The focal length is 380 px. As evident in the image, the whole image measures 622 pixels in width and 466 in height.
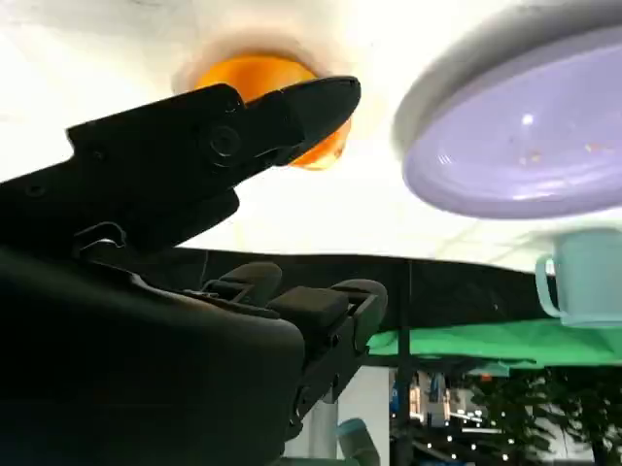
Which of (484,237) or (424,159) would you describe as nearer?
(424,159)

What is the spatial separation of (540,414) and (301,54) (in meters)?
5.02

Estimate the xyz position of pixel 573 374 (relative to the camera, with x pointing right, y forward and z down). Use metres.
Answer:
(2.781, 3.993, 1.465)

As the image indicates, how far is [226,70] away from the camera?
0.658 ft

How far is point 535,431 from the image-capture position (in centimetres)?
407.9

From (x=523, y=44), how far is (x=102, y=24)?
0.680 feet

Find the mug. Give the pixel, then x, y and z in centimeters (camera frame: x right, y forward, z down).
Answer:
[582,282], at (28.5, 39.7, 4.9)

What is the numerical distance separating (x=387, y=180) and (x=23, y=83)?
0.26m

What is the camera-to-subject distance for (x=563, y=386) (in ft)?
13.18

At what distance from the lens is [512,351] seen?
2.983 feet

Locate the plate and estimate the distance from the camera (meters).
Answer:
[525, 164], 0.281 meters

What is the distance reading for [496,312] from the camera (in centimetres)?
85.3

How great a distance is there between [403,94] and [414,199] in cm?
15.4

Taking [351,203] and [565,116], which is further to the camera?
[351,203]

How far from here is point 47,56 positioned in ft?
0.69

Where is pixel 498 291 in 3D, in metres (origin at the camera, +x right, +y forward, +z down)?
(0.424, 0.862, 0.126)

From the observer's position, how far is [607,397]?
12.451ft

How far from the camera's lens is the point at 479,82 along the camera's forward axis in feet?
0.62
